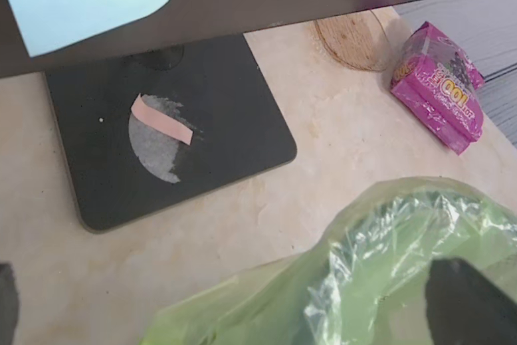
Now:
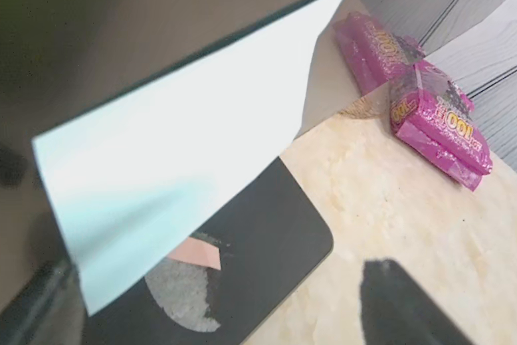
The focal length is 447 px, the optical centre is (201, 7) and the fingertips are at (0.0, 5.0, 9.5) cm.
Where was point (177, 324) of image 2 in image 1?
[147, 170]
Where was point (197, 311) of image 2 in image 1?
[164, 166]
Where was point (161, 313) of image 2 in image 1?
[136, 160]
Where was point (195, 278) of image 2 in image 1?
[168, 145]
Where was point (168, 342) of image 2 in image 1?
[136, 177]
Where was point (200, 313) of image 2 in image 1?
[166, 168]
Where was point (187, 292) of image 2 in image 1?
[159, 152]
